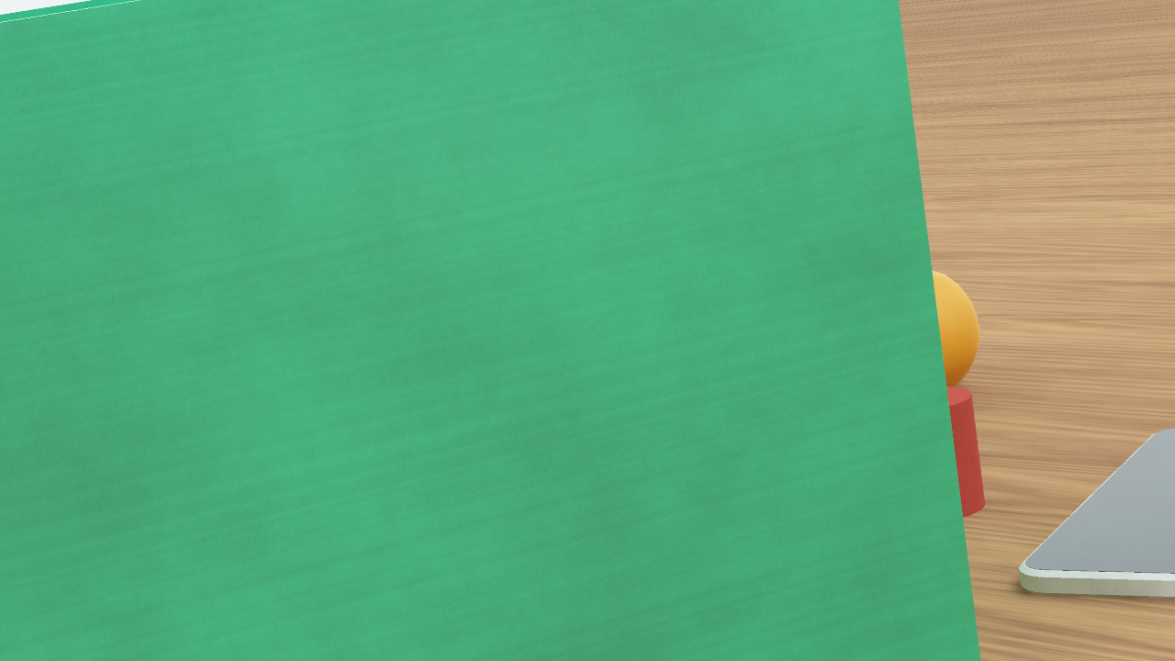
(1) Report the depth value at point column 161, row 15.
1. 109 mm
2. 479 mm
3. 229 mm
Solution: 2
(2) Estimate how far point column 200, row 59 lies from point column 215, row 618 in the physical scene.
1. 127 mm
2. 218 mm
3. 74 mm
4. 373 mm
Solution: 1
(3) Give me the depth of point column 788, row 369.
1. 1093 mm
2. 552 mm
Solution: 2
(4) How far back from the lens is point column 215, row 618?
1. 500 mm
2. 999 mm
Solution: 1
(5) What's the distance to point column 200, row 59 from the camera position?
1. 785 mm
2. 184 mm
3. 298 mm
4. 484 mm
Solution: 4
(6) Give the depth of point column 641, row 245 relative to the camera.
1. 295 mm
2. 532 mm
3. 163 mm
4. 91 mm
Solution: 2
(7) Please report the distance between the lens and point column 285, row 481.
1. 503 mm
2. 223 mm
3. 149 mm
4. 335 mm
Solution: 1
(8) So how far away from us is point column 467, row 499 in this picture?
1. 521 mm
2. 825 mm
Solution: 1
